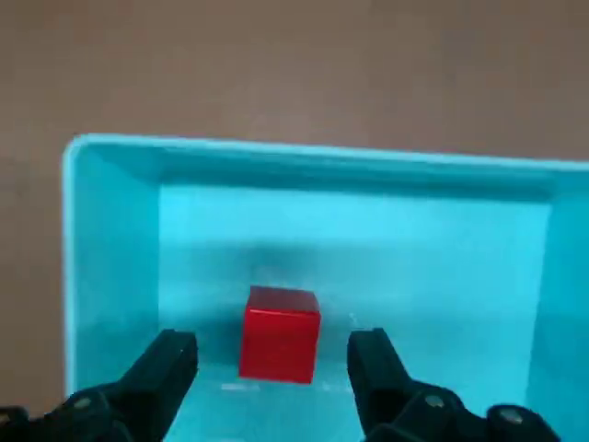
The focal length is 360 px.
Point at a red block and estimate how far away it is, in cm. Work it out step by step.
Location: (281, 334)
Edges: (242, 331), (318, 339)
Apparent size = sqrt((318 - 242)^2 + (339 - 331)^2) = 76 px
True size: about 4.4 cm
Distance from the camera = focal length * true size / apparent size = 360 * 4.4 / 76 = 20.8 cm
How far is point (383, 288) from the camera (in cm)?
27.9
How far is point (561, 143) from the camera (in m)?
0.274
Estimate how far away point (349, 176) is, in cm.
26.4
